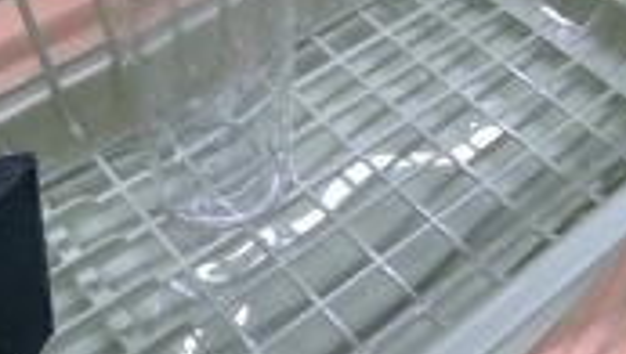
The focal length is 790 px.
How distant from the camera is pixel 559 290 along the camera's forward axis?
0.567ft

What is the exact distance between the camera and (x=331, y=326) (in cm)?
30.9

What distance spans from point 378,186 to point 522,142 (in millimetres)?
70

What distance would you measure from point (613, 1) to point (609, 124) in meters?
0.062

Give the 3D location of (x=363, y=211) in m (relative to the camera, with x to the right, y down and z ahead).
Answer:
(0.021, 0.014, 0.333)

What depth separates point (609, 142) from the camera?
35.4cm

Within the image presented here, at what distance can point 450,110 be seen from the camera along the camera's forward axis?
36.7 centimetres

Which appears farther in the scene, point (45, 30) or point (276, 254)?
point (45, 30)

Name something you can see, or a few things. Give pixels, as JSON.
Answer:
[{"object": "clear glass bottle", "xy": [197, 27]}]

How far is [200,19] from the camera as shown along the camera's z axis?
22.4 centimetres

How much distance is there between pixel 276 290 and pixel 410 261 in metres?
0.057

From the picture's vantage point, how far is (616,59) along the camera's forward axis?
37.9 cm

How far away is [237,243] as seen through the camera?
0.319m

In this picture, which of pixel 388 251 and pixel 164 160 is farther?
pixel 388 251

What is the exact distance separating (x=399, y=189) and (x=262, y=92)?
0.100 meters

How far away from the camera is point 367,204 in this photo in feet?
1.099

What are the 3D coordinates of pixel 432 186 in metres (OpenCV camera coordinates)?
(0.051, 0.004, 0.343)
